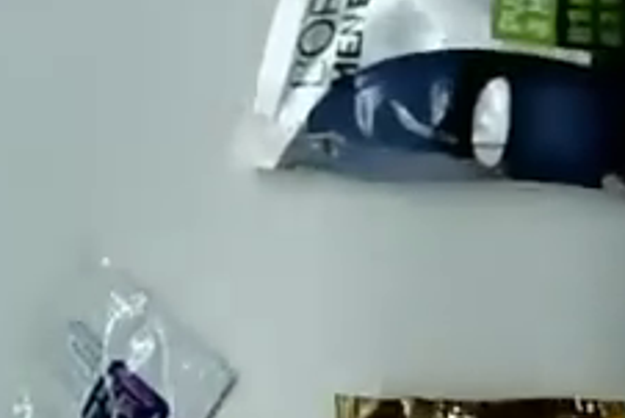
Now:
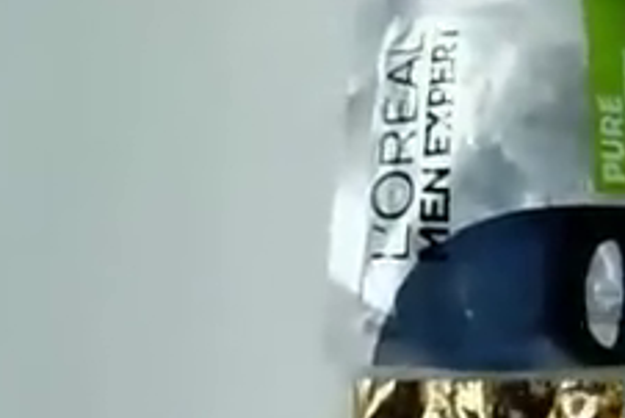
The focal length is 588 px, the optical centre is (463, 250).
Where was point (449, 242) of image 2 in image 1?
[358, 74]
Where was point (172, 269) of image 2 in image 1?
[125, 100]
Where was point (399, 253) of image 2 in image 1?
[315, 82]
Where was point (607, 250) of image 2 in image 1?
[496, 85]
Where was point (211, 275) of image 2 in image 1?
[156, 103]
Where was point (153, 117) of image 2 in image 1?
out of view
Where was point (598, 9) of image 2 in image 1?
out of view
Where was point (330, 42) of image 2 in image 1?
out of view
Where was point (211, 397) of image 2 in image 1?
[139, 205]
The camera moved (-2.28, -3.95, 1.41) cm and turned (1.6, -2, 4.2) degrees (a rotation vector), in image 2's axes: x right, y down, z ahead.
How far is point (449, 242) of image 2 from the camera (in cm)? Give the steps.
In image 1: (358, 74)
Lens distortion: too large to triangulate
Estimated depth: about 14.0 cm
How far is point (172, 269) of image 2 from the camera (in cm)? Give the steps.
In image 1: (125, 100)
Lens distortion: too large to triangulate
Estimated depth: about 14.5 cm
